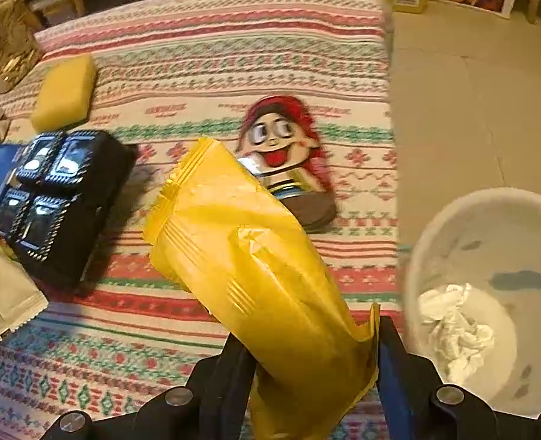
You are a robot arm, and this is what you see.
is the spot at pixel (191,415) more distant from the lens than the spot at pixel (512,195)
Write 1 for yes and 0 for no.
0
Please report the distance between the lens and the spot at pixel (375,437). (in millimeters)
Estimated at 170 mm.
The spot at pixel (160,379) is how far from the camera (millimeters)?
Somewhere near 192 mm.
